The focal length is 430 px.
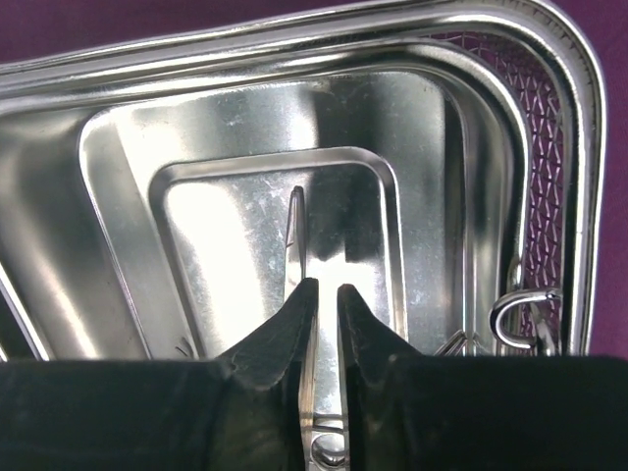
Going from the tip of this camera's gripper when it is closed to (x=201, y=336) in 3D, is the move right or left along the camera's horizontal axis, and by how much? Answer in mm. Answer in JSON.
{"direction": "left", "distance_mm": 54}

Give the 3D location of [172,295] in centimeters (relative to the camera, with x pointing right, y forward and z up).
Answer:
(-6.1, 18.5, -2.6)

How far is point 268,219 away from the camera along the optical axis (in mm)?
165

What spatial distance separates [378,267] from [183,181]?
8.2cm

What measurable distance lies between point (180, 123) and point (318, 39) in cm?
8.8

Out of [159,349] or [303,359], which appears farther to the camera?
[159,349]

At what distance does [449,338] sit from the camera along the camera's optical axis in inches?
6.79

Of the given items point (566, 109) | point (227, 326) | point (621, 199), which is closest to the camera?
point (566, 109)

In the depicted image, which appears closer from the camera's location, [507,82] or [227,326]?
[507,82]

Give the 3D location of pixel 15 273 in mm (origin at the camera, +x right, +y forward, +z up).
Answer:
(-97, 141, -12)

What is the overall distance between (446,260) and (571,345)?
67mm

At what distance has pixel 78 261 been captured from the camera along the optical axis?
0.166 metres

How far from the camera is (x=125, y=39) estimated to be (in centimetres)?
15.3

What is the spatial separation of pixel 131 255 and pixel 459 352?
14.1 cm

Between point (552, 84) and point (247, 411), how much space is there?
0.078 metres

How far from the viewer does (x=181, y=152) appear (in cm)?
16.0

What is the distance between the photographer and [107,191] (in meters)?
0.170

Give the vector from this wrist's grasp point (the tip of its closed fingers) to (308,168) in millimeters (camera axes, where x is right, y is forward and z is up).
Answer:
(-6, 6, 44)

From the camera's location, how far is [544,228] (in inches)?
3.92

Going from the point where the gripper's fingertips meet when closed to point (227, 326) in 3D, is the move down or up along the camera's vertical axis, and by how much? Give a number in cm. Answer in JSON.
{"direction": "down", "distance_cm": 2.0}

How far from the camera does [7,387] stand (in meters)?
0.034

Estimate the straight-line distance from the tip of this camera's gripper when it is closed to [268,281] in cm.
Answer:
3.5

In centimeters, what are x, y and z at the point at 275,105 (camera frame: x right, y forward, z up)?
(-1.3, 14.8, 4.5)

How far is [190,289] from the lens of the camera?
0.183m

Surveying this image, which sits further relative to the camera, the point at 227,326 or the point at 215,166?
the point at 227,326

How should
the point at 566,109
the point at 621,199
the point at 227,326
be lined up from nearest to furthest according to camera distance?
the point at 566,109 < the point at 621,199 < the point at 227,326

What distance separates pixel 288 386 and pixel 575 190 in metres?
0.068
